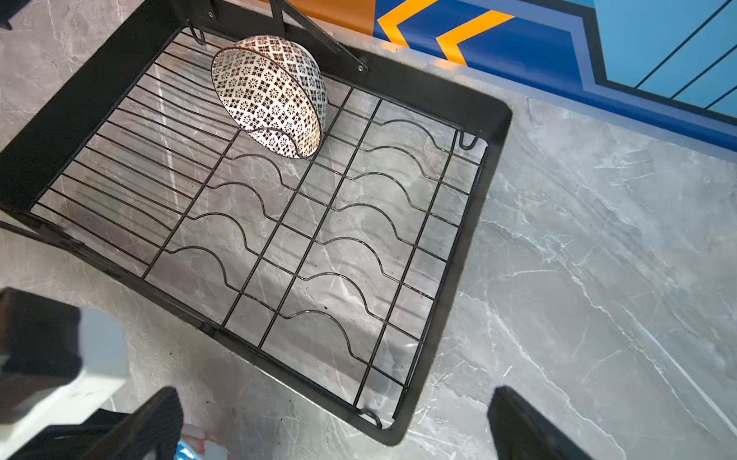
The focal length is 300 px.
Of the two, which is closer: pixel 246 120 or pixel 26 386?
pixel 26 386

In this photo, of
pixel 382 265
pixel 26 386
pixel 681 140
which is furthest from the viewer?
pixel 681 140

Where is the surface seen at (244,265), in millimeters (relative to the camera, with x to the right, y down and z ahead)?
(-125, 33, 293)

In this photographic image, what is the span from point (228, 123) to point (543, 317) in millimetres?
365

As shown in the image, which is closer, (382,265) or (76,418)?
(76,418)

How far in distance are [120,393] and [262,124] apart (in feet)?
0.905

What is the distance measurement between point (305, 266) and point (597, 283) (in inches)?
11.08

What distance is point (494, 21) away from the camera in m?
0.369

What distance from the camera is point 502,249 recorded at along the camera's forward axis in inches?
12.61

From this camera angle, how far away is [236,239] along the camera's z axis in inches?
11.83

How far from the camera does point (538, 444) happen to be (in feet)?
0.261

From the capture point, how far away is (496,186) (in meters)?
0.343

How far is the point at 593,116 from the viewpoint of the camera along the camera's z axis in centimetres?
38.5

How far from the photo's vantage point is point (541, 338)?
295mm

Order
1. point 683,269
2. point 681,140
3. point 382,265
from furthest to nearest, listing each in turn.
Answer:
point 681,140 > point 683,269 > point 382,265

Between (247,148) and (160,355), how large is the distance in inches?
8.45

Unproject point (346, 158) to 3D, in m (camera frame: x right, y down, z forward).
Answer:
(-0.027, -0.073, 0.330)

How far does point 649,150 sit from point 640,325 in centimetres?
18.8

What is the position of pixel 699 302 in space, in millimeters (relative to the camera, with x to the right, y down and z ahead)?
(306, 64, 316)

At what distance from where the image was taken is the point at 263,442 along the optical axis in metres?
0.250

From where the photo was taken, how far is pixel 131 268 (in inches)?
11.23

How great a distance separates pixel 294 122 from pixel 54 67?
347 mm

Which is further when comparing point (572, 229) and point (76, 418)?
point (572, 229)
